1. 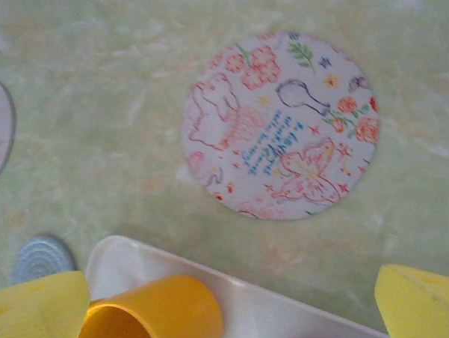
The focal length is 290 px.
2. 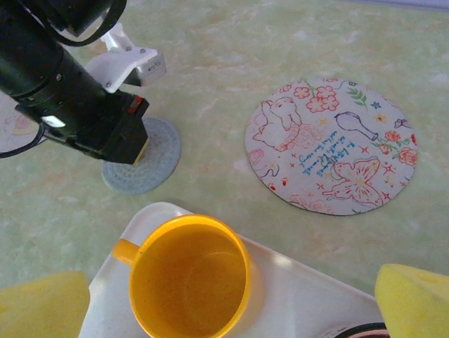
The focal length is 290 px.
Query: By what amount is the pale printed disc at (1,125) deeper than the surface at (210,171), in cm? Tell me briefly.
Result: By about 11.8 cm.
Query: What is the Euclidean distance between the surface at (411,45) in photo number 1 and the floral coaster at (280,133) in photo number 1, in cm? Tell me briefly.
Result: About 12.7 cm, straight-line.
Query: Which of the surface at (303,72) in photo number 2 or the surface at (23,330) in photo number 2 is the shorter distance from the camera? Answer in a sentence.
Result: The surface at (23,330) in photo number 2 is in front.
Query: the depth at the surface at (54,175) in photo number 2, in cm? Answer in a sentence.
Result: The camera is 38.1 cm from the surface at (54,175) in photo number 2.
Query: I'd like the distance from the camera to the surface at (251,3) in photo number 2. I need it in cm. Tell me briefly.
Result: Maybe 46.7 cm.
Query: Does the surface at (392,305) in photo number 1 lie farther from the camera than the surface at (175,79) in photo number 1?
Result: No
